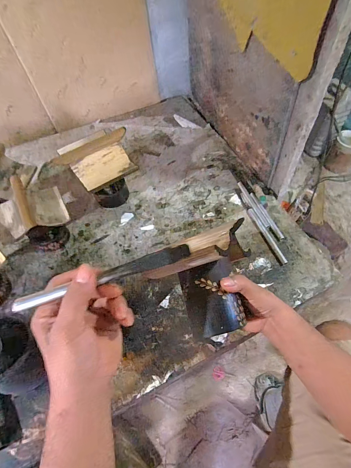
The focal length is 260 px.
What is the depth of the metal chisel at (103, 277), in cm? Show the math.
Opposite edges: (10, 308), (189, 249)
True span: about 19.6 cm
Span in pixels = sqrt((189 - 10)^2 + (308 - 249)^2) = 188 px
Distance from the camera = focal length * true span / span in pixels = 260 * 19.6 / 188 = 27.1 cm
